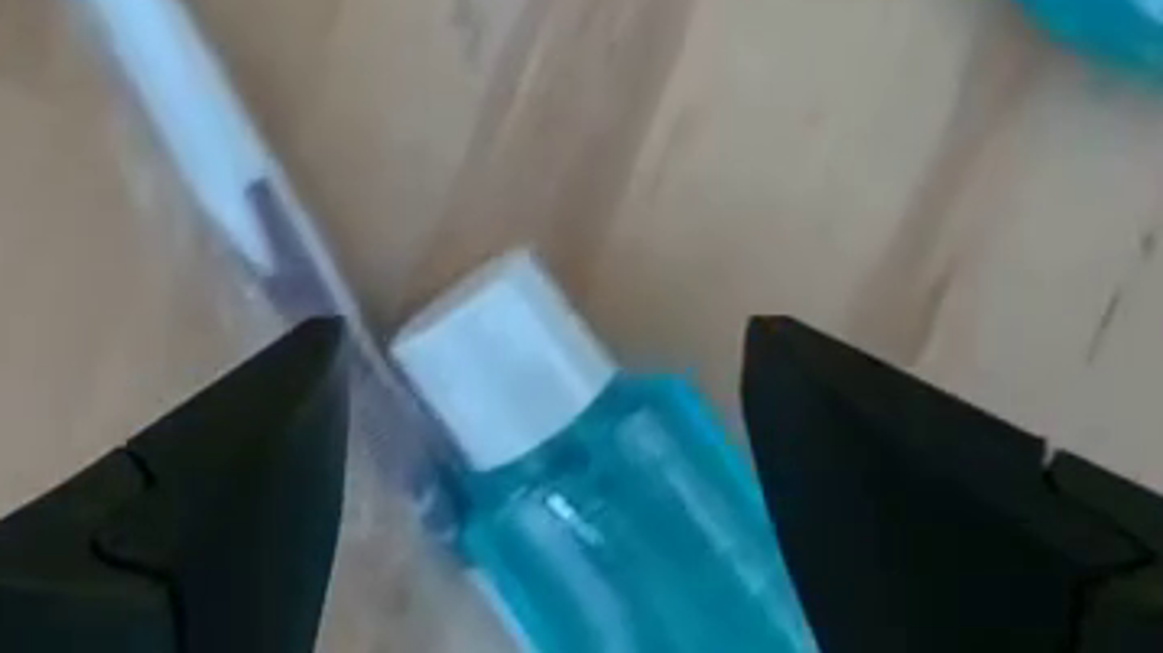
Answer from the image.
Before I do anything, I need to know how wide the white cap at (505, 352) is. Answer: Approx. 0.9 in.
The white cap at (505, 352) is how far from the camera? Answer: Approx. 5.2 in.
